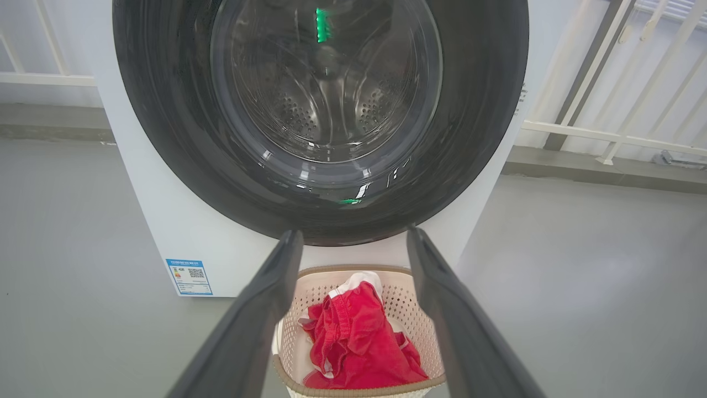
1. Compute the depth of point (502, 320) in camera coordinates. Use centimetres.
Close to 66.8cm.
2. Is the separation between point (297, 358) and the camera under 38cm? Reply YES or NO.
NO
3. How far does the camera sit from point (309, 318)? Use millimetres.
Roughly 532mm.
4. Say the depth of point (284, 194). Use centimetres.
About 42.0cm.
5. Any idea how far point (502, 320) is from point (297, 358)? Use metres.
0.502m
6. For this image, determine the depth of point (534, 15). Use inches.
13.0in from the camera.
